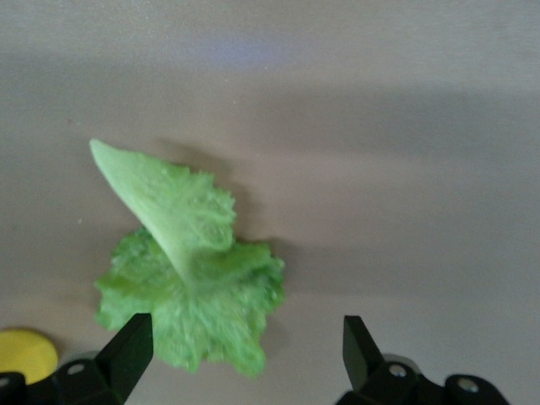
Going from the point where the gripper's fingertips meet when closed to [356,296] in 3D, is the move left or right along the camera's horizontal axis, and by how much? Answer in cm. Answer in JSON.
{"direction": "right", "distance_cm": 6.8}

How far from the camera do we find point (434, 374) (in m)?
0.252

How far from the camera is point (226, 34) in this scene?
0.155 meters

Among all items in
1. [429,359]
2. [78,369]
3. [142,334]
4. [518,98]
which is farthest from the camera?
[429,359]

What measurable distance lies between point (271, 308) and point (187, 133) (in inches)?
4.78

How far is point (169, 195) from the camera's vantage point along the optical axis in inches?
5.86

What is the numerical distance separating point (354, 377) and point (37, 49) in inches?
8.05

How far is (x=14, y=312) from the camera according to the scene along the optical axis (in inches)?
8.61

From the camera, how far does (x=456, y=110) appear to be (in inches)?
6.75

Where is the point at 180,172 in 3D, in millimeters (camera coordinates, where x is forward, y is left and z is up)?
(149, 42, 14)

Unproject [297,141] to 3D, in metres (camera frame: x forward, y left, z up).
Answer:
(0.176, -0.014, 0.034)

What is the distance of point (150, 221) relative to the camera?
0.147 meters

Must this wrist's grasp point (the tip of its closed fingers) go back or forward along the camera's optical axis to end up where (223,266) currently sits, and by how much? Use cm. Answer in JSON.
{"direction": "forward", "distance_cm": 2.0}

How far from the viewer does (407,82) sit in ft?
0.542

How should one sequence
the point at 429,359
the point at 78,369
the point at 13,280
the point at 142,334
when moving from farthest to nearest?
1. the point at 429,359
2. the point at 13,280
3. the point at 142,334
4. the point at 78,369

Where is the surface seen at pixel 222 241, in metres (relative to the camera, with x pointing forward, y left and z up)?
(0.176, 0.027, -0.020)

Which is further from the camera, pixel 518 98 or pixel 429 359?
pixel 429 359

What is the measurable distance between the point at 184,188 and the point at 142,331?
6.5 cm

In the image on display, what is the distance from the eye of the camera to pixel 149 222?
0.147 meters

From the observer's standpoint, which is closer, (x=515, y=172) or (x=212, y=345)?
(x=515, y=172)

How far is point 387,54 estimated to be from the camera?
0.160 metres

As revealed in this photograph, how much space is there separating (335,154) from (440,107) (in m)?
0.060

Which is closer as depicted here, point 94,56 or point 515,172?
point 94,56

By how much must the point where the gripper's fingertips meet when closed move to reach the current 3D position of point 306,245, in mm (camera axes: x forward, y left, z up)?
(38, -32, 34)

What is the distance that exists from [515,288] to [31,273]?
32.0 cm

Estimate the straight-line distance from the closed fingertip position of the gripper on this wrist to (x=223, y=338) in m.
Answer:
0.054

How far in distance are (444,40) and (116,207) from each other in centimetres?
19.5
